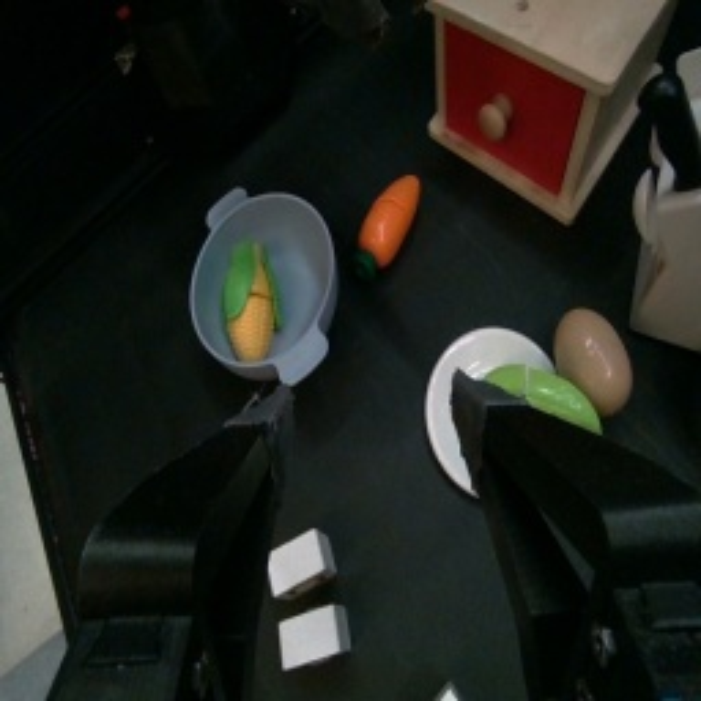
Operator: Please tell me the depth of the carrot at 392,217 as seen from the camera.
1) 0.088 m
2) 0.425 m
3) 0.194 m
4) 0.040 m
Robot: 2
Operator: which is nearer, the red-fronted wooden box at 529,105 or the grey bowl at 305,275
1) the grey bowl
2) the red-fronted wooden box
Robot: 2
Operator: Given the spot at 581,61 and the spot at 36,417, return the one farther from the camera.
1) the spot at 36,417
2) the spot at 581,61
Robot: 1
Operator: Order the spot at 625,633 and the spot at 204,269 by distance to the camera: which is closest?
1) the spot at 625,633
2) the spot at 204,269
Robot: 1
